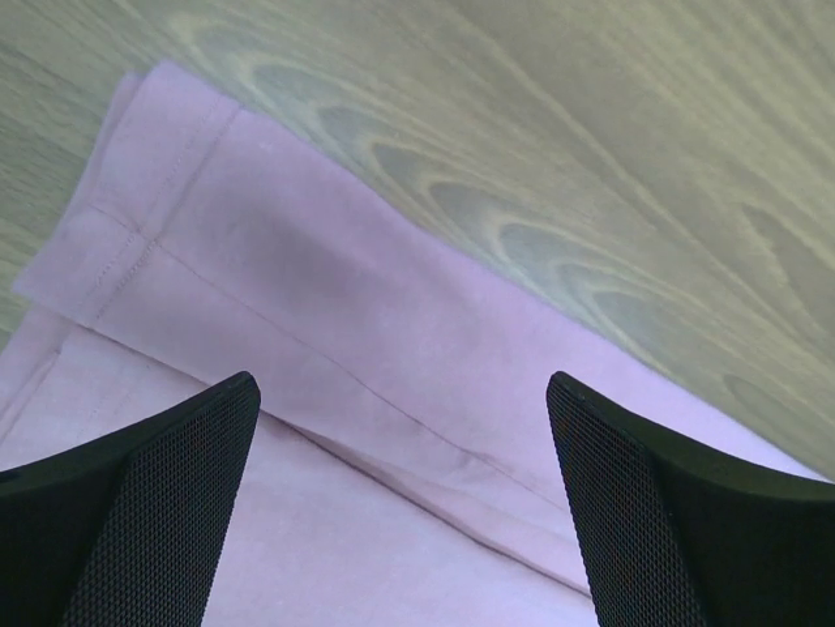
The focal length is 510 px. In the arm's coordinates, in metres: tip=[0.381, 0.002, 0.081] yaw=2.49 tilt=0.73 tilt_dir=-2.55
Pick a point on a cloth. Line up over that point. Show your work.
Cloth: at (215, 251)
Going straight down, the gripper lands at: (362, 335)
Offset right in the picture ≈ -0.055 m
Offset up in the picture ≈ 0.036 m
Picture right, in the arm's axes = (cos(yaw), sin(yaw)) = (cos(2.49), sin(2.49)) = (-0.795, 0.606)
Picture up, in the arm's axes = (-sin(yaw), cos(yaw)) = (-0.606, -0.795)
Move = offset right × picture right + offset up × picture up = -0.055 × (-0.795, 0.606) + 0.036 × (-0.606, -0.795) = (0.022, -0.062) m
New position = tip + move = (0.381, 0.002) + (0.022, -0.062) = (0.403, -0.060) m
Distance to move = √(0.022² + (-0.062)²) = 0.066 m
Lined up to begin with (within 0.02 m)? 0.066 ≥ 0.02, so no
